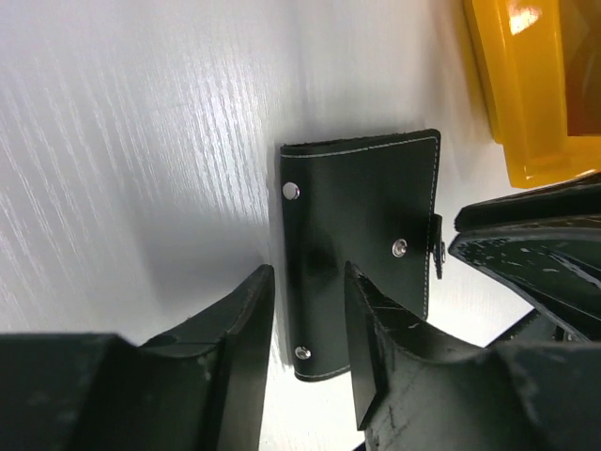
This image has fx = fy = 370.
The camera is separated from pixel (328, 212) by 15 cm.
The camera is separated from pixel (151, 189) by 12 cm.
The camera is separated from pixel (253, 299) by 10 cm.
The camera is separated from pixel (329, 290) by 16 cm.
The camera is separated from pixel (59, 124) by 10 cm.
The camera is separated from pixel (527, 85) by 16 cm.
